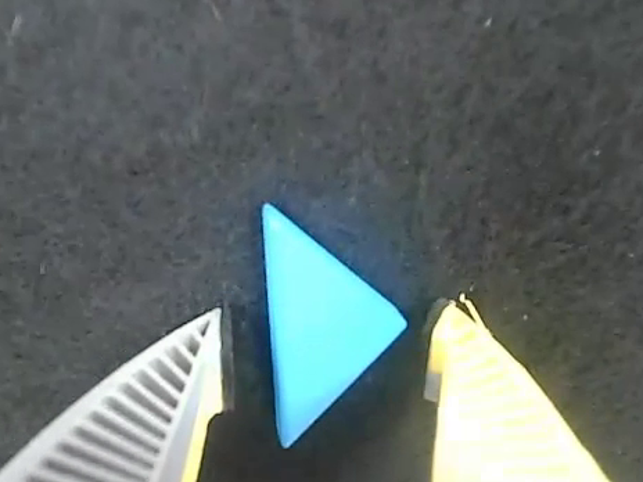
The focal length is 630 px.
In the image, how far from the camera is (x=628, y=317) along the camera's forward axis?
12.8cm

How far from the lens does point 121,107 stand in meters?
0.096

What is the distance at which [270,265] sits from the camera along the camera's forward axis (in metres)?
0.108

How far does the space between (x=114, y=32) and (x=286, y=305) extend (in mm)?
51

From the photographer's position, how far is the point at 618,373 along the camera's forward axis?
132 mm

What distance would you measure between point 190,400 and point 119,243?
0.029m

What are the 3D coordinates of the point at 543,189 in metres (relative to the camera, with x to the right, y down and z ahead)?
(0.039, -0.009, 0.114)

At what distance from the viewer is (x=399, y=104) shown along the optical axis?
0.341ft

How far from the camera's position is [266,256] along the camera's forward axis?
0.108 meters

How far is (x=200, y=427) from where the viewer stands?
0.099m

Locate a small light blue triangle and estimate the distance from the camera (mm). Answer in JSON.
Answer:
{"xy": [316, 323], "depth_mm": 109}

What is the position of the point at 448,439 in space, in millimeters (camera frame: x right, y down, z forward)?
(17, 28, 90)

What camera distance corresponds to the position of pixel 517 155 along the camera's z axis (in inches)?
4.36

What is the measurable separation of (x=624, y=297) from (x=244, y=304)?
7.2cm

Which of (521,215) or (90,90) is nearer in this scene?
(90,90)

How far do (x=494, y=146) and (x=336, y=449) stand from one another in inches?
2.60
